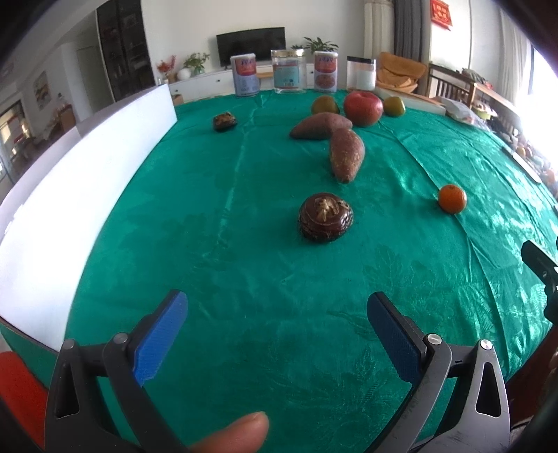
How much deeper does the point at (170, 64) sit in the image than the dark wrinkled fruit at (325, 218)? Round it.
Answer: 186 cm.
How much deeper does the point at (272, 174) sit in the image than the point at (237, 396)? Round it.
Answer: 13 cm.
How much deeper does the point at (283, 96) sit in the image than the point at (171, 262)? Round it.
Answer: 30 cm.
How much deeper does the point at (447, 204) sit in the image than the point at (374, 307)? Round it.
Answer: 7 cm.
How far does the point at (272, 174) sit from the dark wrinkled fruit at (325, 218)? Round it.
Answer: 10 cm.
